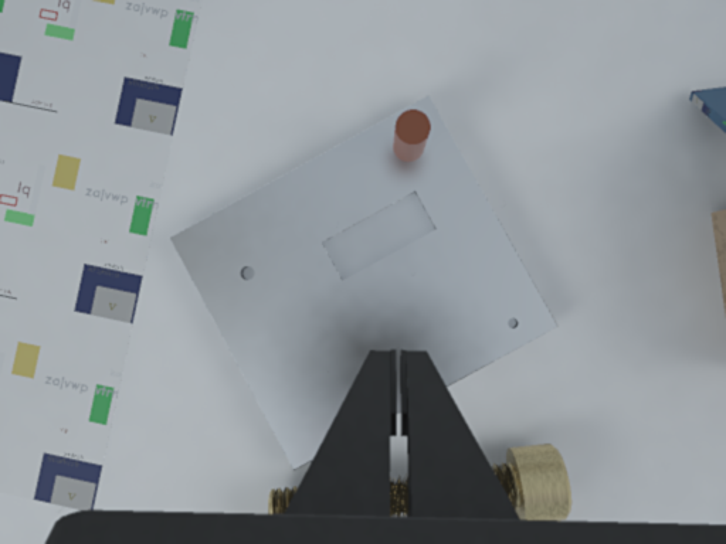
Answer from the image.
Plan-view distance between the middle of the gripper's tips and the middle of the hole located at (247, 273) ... 6.6 centimetres
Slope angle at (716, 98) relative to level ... 47°
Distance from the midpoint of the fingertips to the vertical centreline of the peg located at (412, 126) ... 7.9 centimetres
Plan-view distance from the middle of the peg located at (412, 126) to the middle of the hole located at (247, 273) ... 9.0 centimetres
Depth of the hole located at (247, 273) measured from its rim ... 0.6 centimetres
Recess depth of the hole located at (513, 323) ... 0.4 centimetres
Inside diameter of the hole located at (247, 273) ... 0.6 centimetres
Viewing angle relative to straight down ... 2°
